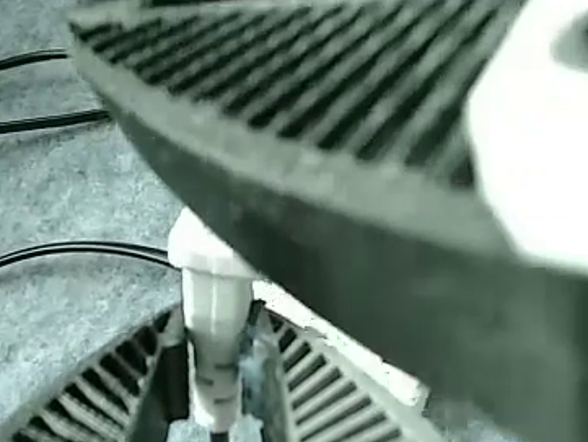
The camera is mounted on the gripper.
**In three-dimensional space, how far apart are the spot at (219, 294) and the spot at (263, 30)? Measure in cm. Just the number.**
6

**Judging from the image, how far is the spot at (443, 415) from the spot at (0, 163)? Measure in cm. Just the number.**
18

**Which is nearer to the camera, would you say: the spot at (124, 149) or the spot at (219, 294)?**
spot at (219, 294)

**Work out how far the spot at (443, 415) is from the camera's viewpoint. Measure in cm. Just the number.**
20

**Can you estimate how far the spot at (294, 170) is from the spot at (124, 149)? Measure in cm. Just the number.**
23

